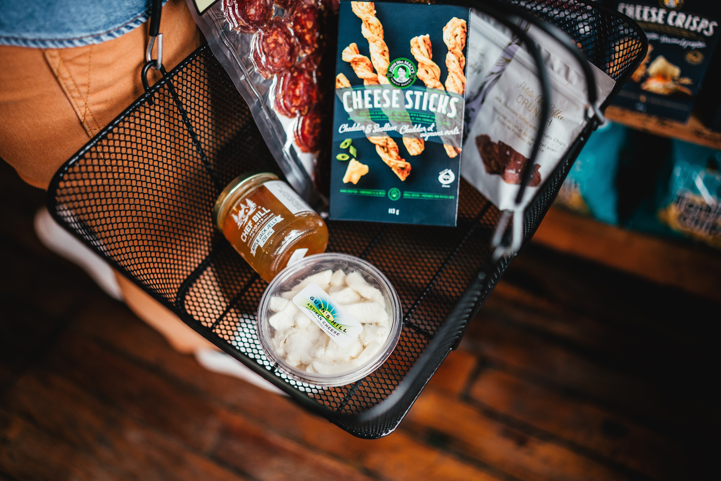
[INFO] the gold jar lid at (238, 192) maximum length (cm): 5.7
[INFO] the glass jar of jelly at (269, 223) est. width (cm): 7.0
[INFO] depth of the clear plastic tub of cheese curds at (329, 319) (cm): 44.4
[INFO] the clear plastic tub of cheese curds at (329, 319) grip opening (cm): 11.3
